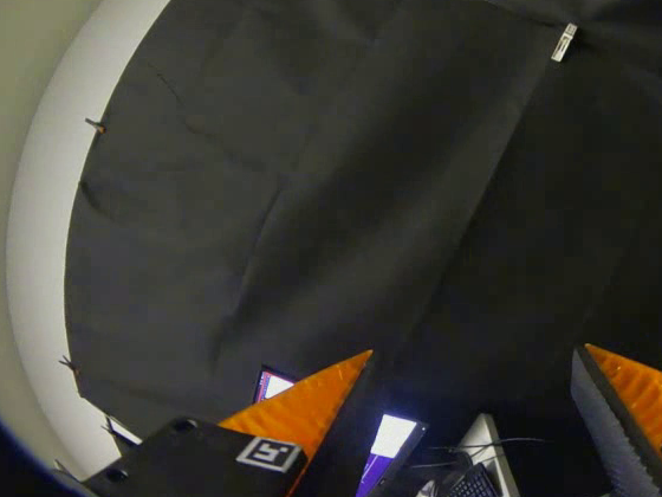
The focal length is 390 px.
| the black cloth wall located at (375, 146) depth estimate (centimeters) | 75.3 |
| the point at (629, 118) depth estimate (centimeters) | 60.3 |
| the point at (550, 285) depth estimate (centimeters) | 67.4 |
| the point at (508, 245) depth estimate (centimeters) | 69.6 |
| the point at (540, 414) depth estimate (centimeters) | 68.8 |
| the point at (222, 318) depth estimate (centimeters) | 84.1 |
